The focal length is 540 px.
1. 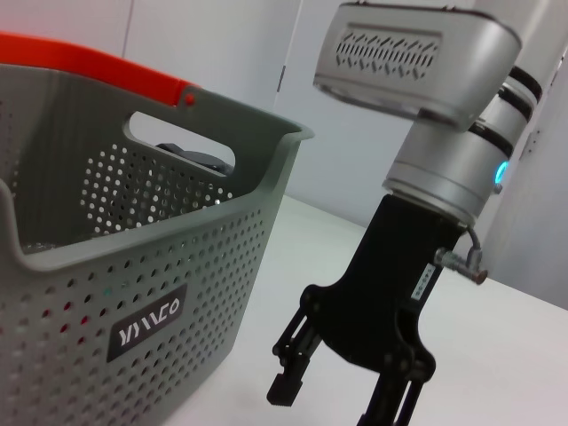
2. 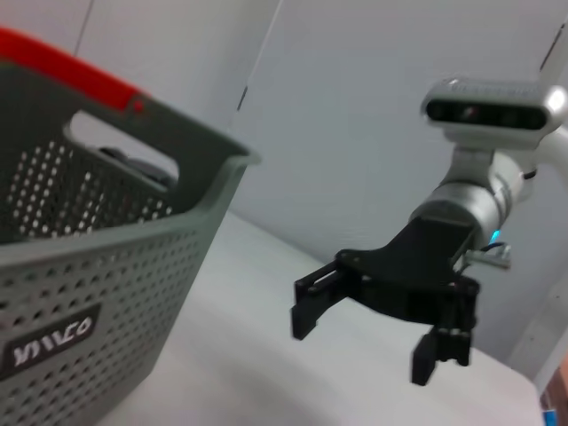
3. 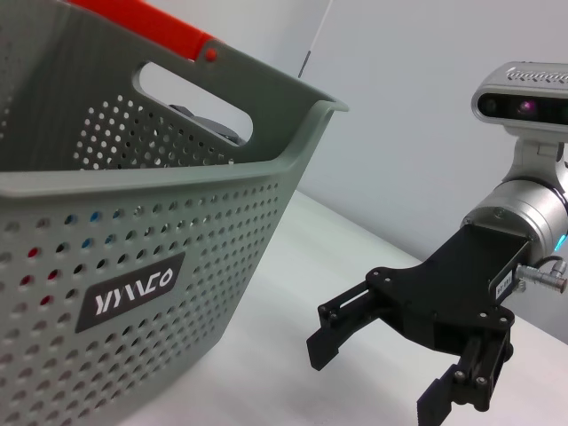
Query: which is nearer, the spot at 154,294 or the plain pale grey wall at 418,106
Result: the spot at 154,294
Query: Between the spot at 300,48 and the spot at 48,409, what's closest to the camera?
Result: the spot at 48,409
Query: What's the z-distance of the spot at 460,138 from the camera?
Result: ~81.0 cm
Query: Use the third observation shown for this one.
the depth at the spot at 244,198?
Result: ~27.3 cm
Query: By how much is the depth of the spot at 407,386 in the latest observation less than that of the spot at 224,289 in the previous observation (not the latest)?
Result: 17.0 cm
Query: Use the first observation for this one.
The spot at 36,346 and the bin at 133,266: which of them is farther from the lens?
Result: the bin at 133,266
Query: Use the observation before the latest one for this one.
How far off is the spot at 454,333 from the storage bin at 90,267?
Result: ~22.3 cm
